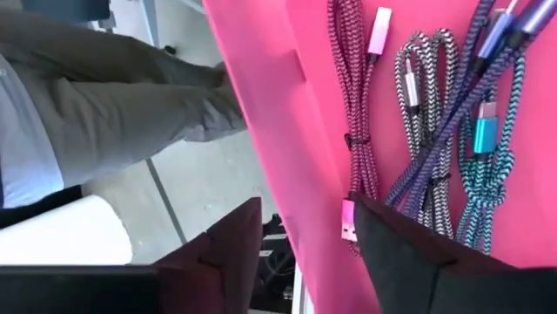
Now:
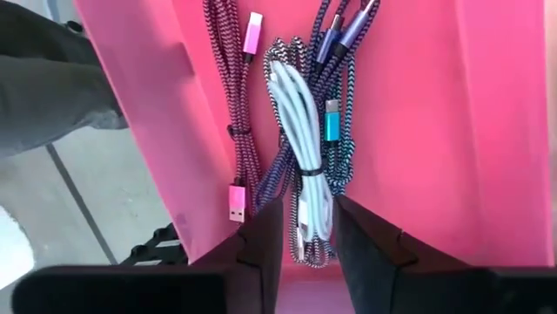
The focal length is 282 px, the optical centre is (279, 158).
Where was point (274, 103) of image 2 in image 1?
[405, 107]
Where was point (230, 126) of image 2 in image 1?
[347, 135]
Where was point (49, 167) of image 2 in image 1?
[145, 174]
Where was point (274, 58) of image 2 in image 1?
[410, 57]
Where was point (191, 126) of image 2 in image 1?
[304, 136]
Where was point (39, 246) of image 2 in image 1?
[136, 241]
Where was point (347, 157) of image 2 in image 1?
[504, 172]
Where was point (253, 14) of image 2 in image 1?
[381, 9]
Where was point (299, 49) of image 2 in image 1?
[449, 44]
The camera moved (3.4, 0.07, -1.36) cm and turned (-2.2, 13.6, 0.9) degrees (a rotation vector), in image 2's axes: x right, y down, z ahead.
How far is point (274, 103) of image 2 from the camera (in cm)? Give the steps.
Match in image 1: (405, 107)
Lens distortion: small
Corrected for the turn = (405, 107) rotated by (2.2, -13.6, -0.9) degrees = (331, 98)
Disparity in x = 331 - 274 = 57 px
Pixels from centre = 331 - 279 = 52 px
Depth = (focal length · move right - pixels from centre · move ahead) / disparity = (282 · 3.4 - 52 · (-1.36)) / 57 = (958.8 - (-70.72)) / 57 = 1029.52 / 57 = 18.1 cm
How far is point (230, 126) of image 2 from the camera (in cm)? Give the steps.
Match in image 1: (347, 135)
Lens distortion: small
Corrected for the turn = (347, 135) rotated by (2.2, -13.6, -0.9) degrees = (278, 124)
Disparity in x = 278 - 230 = 48 px
Pixels from centre = 278 - 279 = -1 px
Depth = (focal length · move right - pixels from centre · move ahead) / disparity = (282 · 3.4 - (-1) · (-1.36)) / 48 = (958.8 - 1.36) / 48 = 957.44 / 48 = 19.9 cm
